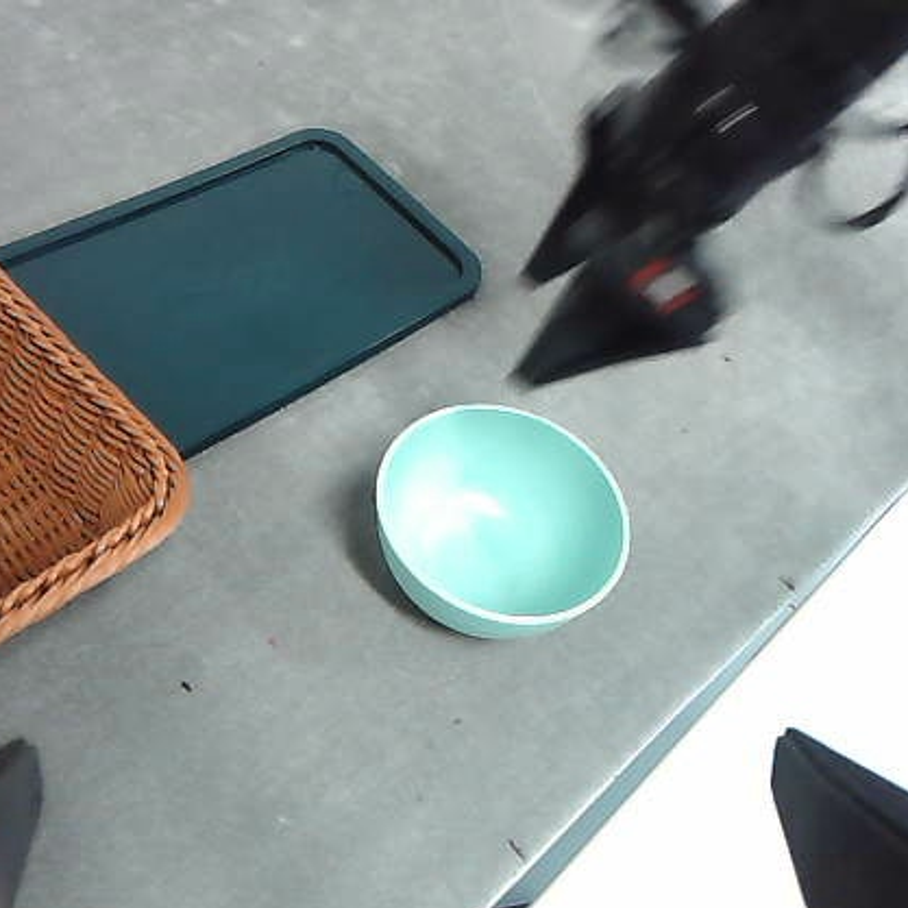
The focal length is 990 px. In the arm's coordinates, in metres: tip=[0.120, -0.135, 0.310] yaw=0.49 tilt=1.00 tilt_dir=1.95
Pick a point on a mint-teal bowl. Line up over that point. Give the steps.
Mint-teal bowl: at (497, 510)
Spot straight below the gripper: below the image
Error right in the image ≈ 0.094 m
Error up in the image ≈ 0.261 m
Image right, in the arm's axes = (cos(yaw), sin(yaw)) = (cos(0.49), sin(0.49)) = (0.882, 0.471)
Image up, in the arm's axes = (-sin(yaw), cos(yaw)) = (-0.471, 0.882)
Move = error right × image right + error up × image up = 0.094 × (0.882, 0.471) + 0.261 × (-0.471, 0.882) = (-0.040, 0.274) m
Target = tip + move = (0.120, -0.135) + (-0.040, 0.274) = (0.080, 0.139) m
Length of the move = √((-0.040)² + 0.274²) = 0.277 m
Lined up already (within 0.02 m)? 0.277 ≥ 0.02, so no
